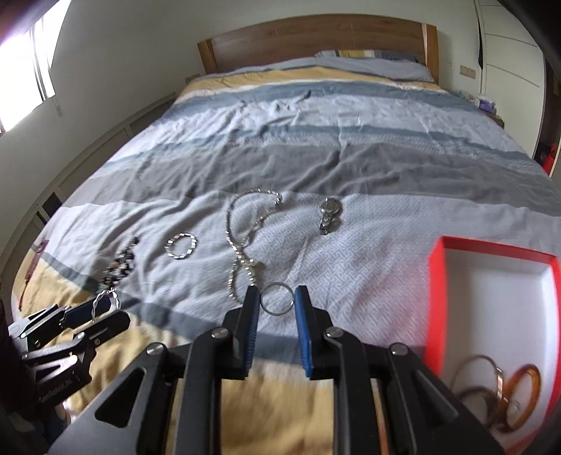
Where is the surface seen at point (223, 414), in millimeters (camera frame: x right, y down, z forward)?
(-42, 138, 119)

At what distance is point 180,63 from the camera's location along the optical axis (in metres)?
1.325

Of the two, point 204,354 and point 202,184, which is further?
point 202,184

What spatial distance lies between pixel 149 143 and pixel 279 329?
2.610ft

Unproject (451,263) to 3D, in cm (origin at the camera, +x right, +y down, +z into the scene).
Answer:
(16.7, 2.7, 15.6)

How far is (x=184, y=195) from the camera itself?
1.063 ft

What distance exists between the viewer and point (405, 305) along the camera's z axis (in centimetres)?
15.4

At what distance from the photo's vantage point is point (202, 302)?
0.192 m

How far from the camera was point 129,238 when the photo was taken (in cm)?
27.6

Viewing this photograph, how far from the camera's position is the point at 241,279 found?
0.671 feet

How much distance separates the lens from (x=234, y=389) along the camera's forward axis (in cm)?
13.5

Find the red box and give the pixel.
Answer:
(491, 315)

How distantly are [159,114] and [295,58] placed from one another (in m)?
1.266

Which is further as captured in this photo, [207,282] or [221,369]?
[207,282]

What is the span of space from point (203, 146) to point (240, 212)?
302 mm

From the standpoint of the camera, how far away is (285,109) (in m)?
0.567

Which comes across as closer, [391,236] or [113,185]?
[391,236]

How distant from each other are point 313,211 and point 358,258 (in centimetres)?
8.2

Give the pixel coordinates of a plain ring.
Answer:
(277, 299)
